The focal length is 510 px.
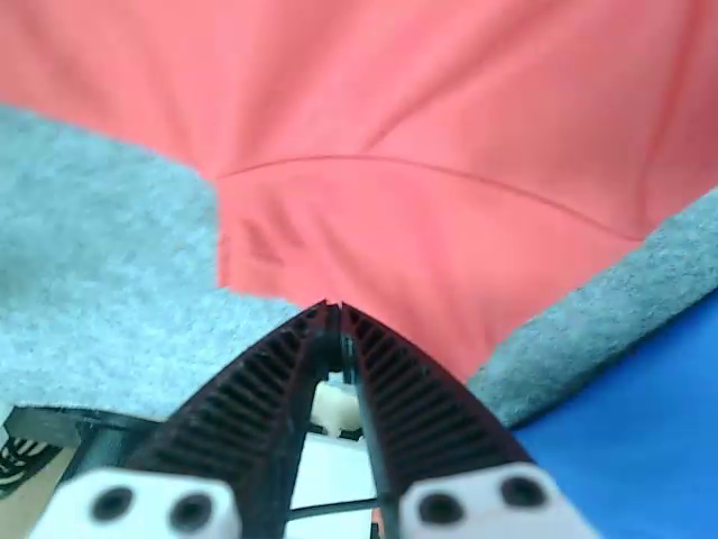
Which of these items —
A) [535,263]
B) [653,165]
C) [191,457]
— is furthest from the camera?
[535,263]

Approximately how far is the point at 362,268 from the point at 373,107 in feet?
0.210

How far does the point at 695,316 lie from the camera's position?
0.184 meters

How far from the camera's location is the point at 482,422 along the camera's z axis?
91 mm

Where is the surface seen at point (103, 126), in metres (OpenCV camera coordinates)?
(-0.083, -0.045, 0.170)

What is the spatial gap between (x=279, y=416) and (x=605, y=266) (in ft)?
0.454

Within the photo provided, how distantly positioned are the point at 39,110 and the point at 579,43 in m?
0.168

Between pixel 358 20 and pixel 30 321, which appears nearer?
pixel 358 20

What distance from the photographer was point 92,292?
0.221 m

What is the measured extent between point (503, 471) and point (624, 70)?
0.118m

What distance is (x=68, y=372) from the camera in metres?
0.259

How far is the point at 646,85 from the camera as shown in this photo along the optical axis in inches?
5.63

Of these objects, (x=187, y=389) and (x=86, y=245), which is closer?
(x=86, y=245)

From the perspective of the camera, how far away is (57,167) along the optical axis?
0.183 metres

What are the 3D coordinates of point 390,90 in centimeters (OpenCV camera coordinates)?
(1.1, -5.1, 15.2)

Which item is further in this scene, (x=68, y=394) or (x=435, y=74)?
(x=68, y=394)

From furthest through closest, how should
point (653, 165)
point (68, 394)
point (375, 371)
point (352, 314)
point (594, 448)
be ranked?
point (68, 394) → point (594, 448) → point (653, 165) → point (352, 314) → point (375, 371)

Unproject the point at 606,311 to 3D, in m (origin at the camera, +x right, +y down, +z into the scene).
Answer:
(0.097, 0.019, 0.195)

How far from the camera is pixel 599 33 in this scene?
0.136 m

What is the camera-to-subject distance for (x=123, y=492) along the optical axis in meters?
0.076

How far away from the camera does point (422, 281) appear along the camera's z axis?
0.642ft

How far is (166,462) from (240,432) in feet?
0.042

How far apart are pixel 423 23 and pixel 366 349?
90 millimetres
